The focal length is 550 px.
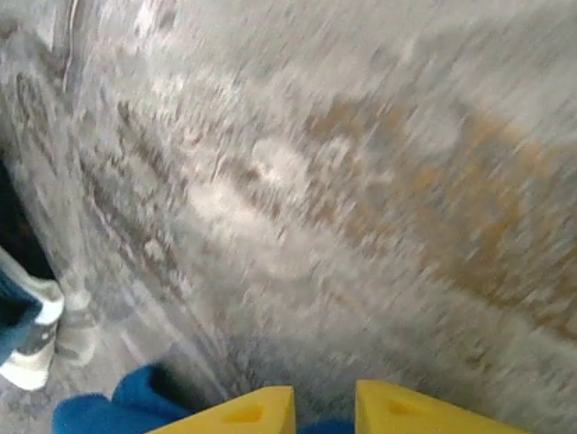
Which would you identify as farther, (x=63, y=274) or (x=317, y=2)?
(x=63, y=274)

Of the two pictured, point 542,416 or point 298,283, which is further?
point 298,283

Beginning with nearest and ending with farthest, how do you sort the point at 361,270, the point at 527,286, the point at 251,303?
the point at 527,286 < the point at 361,270 < the point at 251,303

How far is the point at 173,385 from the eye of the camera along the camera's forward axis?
0.228 metres

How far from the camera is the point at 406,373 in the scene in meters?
0.097

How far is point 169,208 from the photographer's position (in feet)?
0.531

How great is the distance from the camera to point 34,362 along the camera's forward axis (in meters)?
0.468

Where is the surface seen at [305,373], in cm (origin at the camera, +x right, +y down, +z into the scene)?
(0.4, 3.7, 12.9)

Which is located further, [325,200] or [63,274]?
[63,274]

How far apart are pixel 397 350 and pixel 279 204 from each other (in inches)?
1.45

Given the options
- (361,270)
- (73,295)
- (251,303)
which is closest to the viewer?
(361,270)

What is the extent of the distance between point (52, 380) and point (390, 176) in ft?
2.332

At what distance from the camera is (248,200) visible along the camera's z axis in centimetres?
12.1

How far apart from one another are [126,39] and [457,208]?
10.6 cm

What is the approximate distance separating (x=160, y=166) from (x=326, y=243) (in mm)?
71

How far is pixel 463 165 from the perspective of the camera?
7.1 cm

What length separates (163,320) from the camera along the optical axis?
0.206m

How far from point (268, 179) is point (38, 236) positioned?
307 millimetres

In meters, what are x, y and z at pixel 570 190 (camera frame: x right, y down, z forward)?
(0.032, -0.003, 0.060)

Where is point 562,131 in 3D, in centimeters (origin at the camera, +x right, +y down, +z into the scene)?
(3.0, -0.9, 5.8)

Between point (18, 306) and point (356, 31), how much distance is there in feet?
1.140

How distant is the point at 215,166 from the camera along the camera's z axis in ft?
0.421

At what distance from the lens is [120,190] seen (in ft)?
0.633
